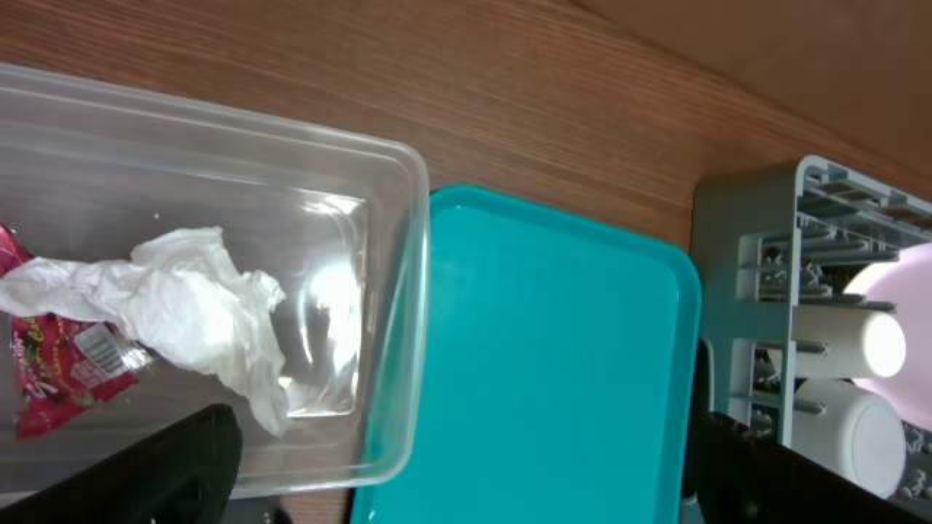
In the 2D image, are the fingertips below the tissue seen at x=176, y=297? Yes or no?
Yes.
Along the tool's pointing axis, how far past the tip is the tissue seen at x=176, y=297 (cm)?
15.2 centimetres.
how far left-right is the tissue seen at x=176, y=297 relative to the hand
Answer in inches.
6.3 inches left.
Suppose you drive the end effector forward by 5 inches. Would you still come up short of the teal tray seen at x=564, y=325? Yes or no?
yes
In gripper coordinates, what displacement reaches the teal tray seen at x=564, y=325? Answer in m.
Go 0.085 metres right, 0.160 metres down and 0.280 metres forward.
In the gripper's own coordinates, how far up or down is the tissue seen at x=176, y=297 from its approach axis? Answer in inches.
The up/down move of the end effector in its own frame that lines it up with the tissue seen at x=176, y=297 is 2.3 inches down.
